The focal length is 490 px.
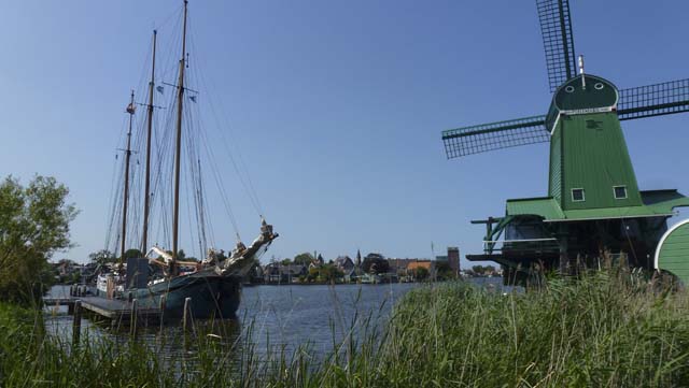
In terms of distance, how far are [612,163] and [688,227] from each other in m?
10.0

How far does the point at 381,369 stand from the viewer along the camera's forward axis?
177 inches

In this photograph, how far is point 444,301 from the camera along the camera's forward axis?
803 centimetres

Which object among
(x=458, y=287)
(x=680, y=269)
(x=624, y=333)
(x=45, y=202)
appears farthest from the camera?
(x=45, y=202)

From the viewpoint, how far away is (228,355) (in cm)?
438

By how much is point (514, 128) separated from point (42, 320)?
34674 mm

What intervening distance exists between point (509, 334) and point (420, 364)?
1.29m

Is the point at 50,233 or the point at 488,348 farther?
the point at 50,233

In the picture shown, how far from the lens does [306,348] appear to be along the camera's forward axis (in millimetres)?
4898

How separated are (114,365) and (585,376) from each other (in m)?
4.27

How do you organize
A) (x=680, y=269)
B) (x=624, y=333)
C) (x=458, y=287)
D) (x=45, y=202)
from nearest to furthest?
1. (x=624, y=333)
2. (x=458, y=287)
3. (x=680, y=269)
4. (x=45, y=202)

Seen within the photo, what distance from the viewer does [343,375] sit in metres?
4.29

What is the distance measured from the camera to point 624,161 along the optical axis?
26578 mm

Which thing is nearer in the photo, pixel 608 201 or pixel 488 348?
pixel 488 348

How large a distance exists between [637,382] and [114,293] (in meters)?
36.2

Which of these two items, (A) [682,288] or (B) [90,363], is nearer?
(B) [90,363]

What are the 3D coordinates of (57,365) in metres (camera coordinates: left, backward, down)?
(2.57, -4.39, 1.54)

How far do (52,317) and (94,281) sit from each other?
63497 mm

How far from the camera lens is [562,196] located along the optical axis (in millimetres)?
26750

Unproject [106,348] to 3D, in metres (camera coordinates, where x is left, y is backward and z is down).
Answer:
(2.26, -4.66, 1.47)

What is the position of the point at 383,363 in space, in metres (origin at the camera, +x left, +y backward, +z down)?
(-0.37, -4.61, 1.60)

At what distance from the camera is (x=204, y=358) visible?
4.41 m

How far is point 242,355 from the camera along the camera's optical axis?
4629 mm
